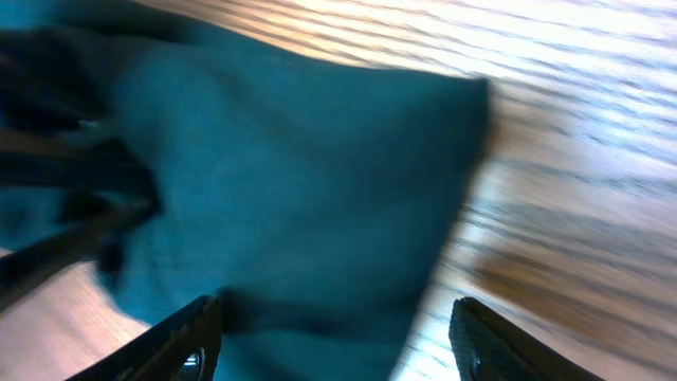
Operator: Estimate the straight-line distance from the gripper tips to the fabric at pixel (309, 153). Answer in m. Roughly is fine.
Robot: 0.06 m away.
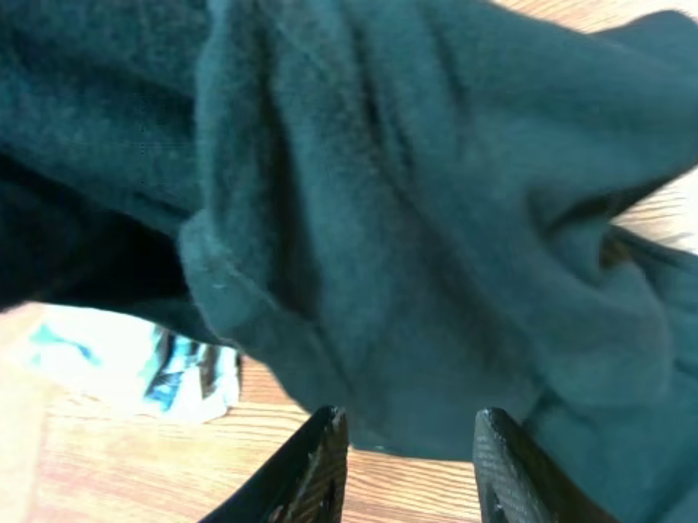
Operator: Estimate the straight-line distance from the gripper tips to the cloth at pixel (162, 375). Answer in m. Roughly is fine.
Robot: 0.39 m away.
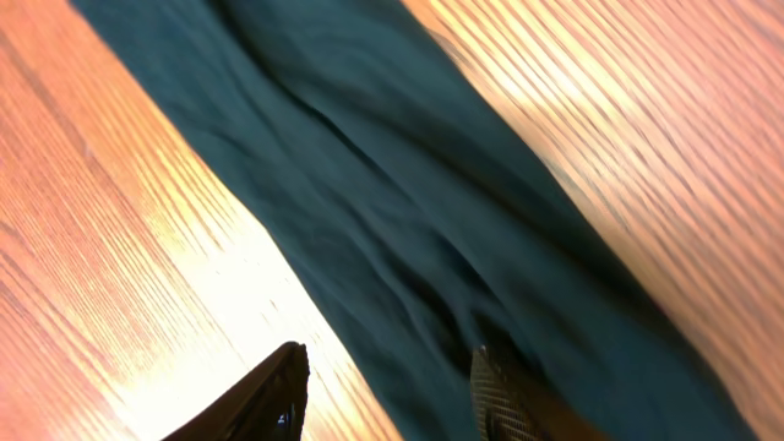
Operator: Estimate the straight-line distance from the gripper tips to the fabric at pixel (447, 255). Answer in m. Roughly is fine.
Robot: 0.10 m away.
